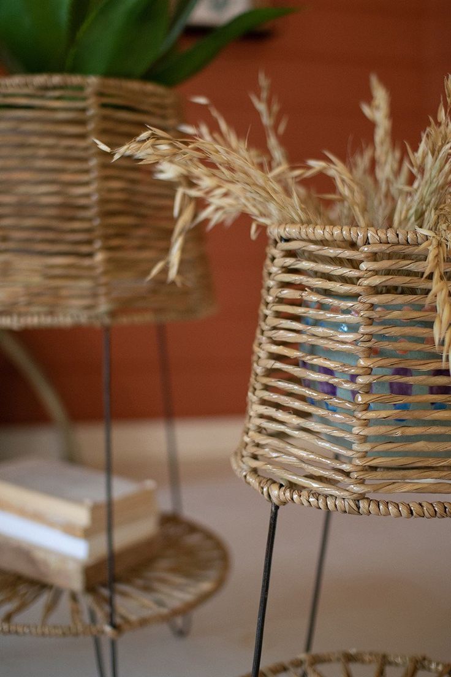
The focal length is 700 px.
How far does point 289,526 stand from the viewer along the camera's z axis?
1598 mm

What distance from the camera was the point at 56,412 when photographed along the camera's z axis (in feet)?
6.34

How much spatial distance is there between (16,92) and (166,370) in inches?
57.2

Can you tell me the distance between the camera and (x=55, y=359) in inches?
85.0

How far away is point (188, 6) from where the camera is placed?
926 mm

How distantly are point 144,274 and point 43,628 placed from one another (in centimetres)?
44

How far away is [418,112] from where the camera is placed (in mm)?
2326

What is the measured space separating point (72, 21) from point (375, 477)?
62cm

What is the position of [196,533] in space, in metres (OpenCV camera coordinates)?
(-0.05, 0.33, 1.19)

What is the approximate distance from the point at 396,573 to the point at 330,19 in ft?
5.83

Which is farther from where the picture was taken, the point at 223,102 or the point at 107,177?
the point at 223,102

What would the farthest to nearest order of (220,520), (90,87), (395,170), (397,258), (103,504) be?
1. (220,520)
2. (103,504)
3. (90,87)
4. (395,170)
5. (397,258)

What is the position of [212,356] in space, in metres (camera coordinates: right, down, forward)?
(-0.04, 0.06, 2.27)

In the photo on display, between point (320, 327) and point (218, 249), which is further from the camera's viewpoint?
point (218, 249)

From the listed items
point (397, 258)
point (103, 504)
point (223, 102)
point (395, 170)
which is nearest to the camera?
point (397, 258)

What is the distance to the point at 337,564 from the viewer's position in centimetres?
138

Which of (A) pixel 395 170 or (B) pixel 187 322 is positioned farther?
(B) pixel 187 322

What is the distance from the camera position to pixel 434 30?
7.45 feet

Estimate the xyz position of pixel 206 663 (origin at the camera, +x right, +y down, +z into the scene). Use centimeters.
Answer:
(-3, 49, 106)

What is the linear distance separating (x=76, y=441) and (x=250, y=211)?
155cm

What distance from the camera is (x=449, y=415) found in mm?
520

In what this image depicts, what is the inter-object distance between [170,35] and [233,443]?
5.04 ft

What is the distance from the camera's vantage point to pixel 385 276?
1.69 ft
